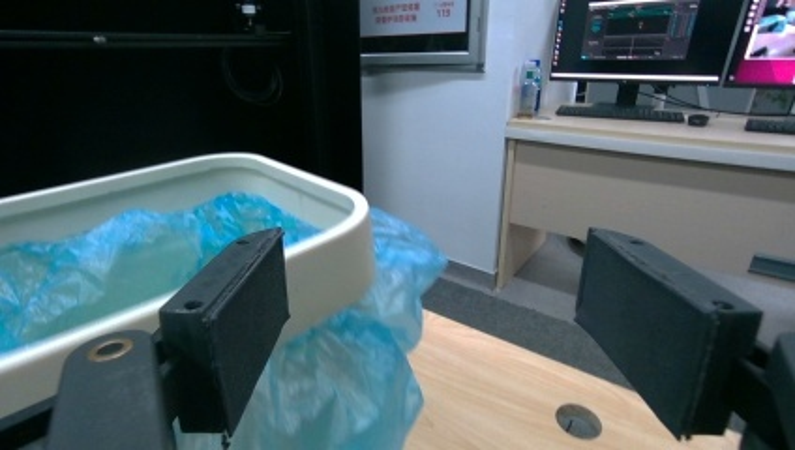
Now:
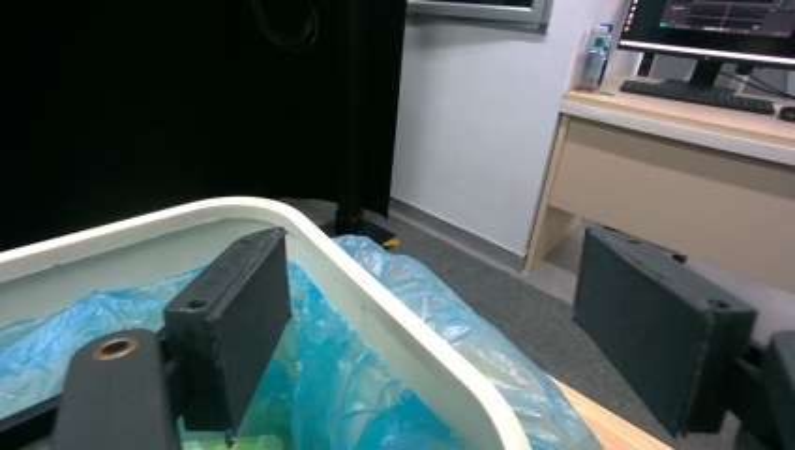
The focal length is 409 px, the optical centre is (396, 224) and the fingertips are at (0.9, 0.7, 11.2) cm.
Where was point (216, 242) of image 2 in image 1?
[208, 187]
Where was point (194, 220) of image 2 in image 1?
[190, 168]
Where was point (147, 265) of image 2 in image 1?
[162, 200]
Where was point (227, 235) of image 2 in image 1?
[219, 184]
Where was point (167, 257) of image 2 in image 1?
[176, 196]
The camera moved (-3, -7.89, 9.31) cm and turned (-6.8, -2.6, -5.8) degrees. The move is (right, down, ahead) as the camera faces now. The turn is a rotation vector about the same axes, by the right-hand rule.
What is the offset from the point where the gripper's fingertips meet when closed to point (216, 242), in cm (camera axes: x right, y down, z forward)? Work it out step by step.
Match in image 1: (208, 187)
Lens distortion: small
Corrected for the turn = (208, 187) rotated by (6.8, 2.6, 5.8) degrees = (234, 121)
Shift in y = 121 - 242 = -121 px
Pixels from centre = 121 - 224 = -103 px
Depth = (focal length * move down - pixels from centre * move ahead) / shift = (409 * (-7.89) - (-103) * 9.31) / (-121) = (-3227.01 - (-958.93)) / (-121) = -2268.08 / (-121) = 18.7 cm
Right of the camera = (x - centre x) * depth / focal length = (216 - 396) * 18.7 / 409 = -8.2 cm
Down from the camera = (y - centre y) * depth / focal length = (242 - 224) * 18.7 / 409 = 0.8 cm
Offset = (right, down, depth) - fingertips = (-8.2, 0.8, 18.7) - (0.9, 0.7, 11.2) = (-9.1, 0.1, 7.5) cm
Between the fingers? no
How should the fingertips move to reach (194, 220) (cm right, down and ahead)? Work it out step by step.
Match in image 1: (190, 168)
Lens distortion: small
Corrected for the turn = (190, 168) rotated by (6.8, 2.6, 5.8) degrees = (217, 99)
Shift in y = 99 - 220 = -121 px
Pixels from centre = 99 - 224 = -125 px
Depth = (focal length * move down - pixels from centre * move ahead) / shift = (409 * (-7.89) - (-125) * 9.31) / (-121) = (-3227.01 - (-1163.75)) / (-121) = -2063.26 / (-121) = 17.1 cm
Right of the camera = (x - centre x) * depth / focal length = (194 - 396) * 17.1 / 409 = -8.4 cm
Down from the camera = (y - centre y) * depth / focal length = (220 - 224) * 17.1 / 409 = -0.2 cm
Offset = (right, down, depth) - fingertips = (-8.4, -0.2, 17.1) - (0.9, 0.7, 11.2) = (-9.3, -0.9, 5.9) cm
Between the fingers? no
